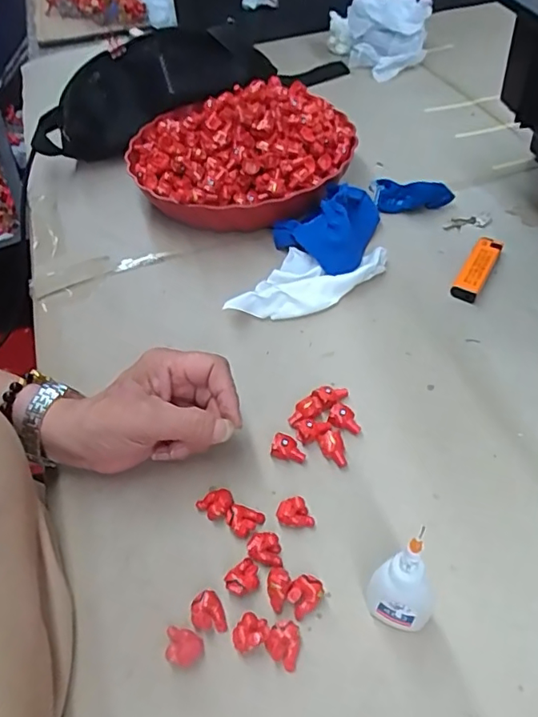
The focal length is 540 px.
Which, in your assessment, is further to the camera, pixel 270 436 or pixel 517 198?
pixel 517 198

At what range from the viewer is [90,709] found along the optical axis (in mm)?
292

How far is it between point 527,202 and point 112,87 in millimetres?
486

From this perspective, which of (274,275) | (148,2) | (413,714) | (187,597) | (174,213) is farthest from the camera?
(148,2)

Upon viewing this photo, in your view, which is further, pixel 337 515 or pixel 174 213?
pixel 174 213

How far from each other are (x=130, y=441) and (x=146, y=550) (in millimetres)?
74

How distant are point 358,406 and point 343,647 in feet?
0.55

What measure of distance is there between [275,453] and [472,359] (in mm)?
182

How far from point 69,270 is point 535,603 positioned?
0.47 m

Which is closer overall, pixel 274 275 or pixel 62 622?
pixel 62 622

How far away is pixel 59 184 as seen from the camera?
64.5 centimetres

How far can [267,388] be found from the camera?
423 millimetres

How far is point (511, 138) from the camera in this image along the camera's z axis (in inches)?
25.75

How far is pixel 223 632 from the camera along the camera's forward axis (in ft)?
1.03

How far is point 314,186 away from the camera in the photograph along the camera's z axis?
520mm

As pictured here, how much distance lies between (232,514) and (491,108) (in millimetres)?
608

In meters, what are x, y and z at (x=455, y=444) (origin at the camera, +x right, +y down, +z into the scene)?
(0.134, 0.062, 0.386)

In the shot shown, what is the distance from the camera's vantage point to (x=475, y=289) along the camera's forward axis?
470 millimetres

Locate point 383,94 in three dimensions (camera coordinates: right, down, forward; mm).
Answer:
(163, -379, 770)

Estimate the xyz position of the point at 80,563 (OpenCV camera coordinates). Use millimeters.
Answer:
(-122, 133, 349)

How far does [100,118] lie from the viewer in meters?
0.64

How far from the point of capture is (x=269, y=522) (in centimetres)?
35.5

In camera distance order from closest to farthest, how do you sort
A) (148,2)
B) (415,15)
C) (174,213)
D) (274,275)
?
(274,275) → (174,213) → (415,15) → (148,2)
